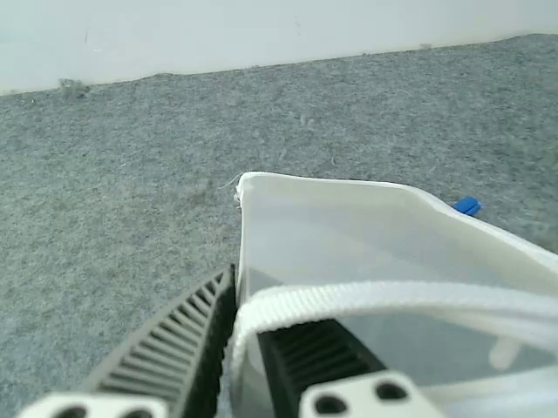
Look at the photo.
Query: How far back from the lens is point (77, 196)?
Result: approximately 0.296 m
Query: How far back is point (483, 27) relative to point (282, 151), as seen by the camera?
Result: approximately 0.076 m
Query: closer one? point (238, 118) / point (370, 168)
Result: point (370, 168)
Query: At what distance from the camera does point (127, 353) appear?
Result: approximately 0.089 m
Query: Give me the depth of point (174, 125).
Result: approximately 0.334 m
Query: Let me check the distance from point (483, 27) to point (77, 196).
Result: approximately 0.395 m
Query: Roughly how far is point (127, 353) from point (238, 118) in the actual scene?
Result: approximately 0.267 m
